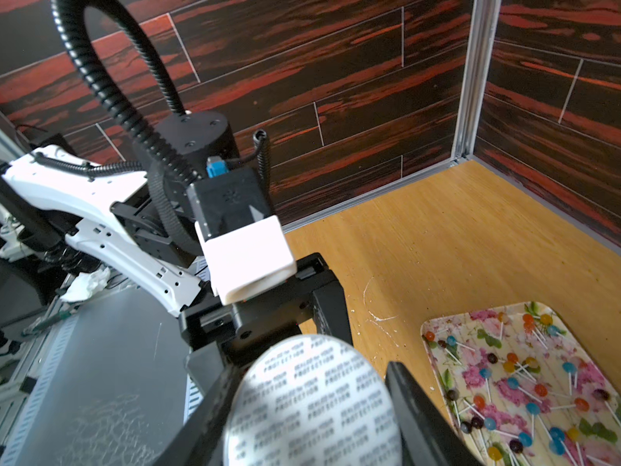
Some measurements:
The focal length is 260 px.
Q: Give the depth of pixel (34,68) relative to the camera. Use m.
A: It's roughly 0.460 meters from the lens.
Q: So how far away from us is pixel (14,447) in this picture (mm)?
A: Its depth is about 510 millimeters.
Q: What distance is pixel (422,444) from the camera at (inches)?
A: Its depth is about 2.4 inches.
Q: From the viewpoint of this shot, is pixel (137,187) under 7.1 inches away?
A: nope
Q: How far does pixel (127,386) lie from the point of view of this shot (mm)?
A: The camera is 535 millimeters from pixel (127,386).
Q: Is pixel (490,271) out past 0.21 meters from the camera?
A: yep
